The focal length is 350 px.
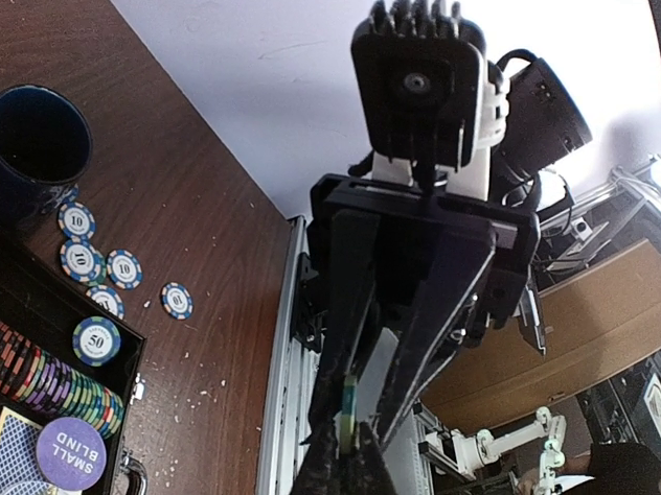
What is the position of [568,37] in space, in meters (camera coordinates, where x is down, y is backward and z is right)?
(-0.392, -0.465, 0.432)

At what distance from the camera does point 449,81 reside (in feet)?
0.294

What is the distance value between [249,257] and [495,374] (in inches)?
95.11

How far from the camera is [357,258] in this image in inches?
4.95

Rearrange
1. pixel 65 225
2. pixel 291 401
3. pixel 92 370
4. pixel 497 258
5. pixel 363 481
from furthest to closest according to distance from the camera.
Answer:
1. pixel 291 401
2. pixel 65 225
3. pixel 92 370
4. pixel 497 258
5. pixel 363 481

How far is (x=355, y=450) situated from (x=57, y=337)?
24.6 centimetres

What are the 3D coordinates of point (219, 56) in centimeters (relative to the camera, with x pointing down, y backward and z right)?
(-33.1, -53.1, -19.4)

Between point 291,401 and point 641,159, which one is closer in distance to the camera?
point 291,401

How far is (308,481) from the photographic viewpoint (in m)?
0.062

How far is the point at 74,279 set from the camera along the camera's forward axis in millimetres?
239

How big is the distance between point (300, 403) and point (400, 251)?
382mm

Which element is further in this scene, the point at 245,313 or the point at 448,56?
the point at 245,313

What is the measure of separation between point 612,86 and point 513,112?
25.69 inches

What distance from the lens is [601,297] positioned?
2.020m

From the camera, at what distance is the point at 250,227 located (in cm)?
55.1

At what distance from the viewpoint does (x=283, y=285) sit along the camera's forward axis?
0.561 meters

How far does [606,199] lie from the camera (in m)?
0.672

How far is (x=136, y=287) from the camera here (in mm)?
303

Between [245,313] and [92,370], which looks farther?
[245,313]

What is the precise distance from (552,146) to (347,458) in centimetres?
17.6

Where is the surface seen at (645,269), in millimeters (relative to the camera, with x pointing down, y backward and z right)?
(150, -1882, 2337)

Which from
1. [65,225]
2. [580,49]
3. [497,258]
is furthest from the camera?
[580,49]
